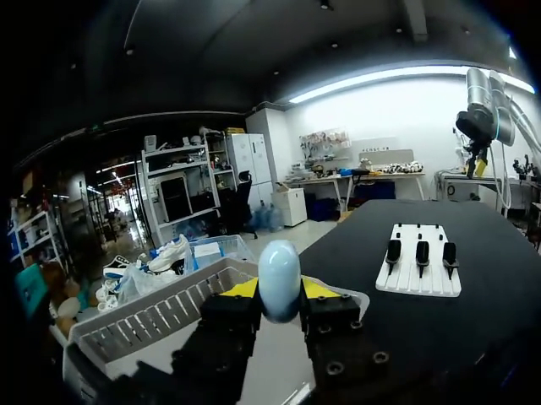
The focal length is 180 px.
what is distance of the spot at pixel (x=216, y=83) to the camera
279.4 cm.
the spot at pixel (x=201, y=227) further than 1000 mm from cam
Yes.
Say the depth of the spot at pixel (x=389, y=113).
243.6 cm.
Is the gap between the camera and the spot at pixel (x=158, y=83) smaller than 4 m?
Yes.
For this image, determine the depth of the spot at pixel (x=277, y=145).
379.2 cm.
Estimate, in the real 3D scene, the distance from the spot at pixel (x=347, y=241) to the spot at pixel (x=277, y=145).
370.5 cm.
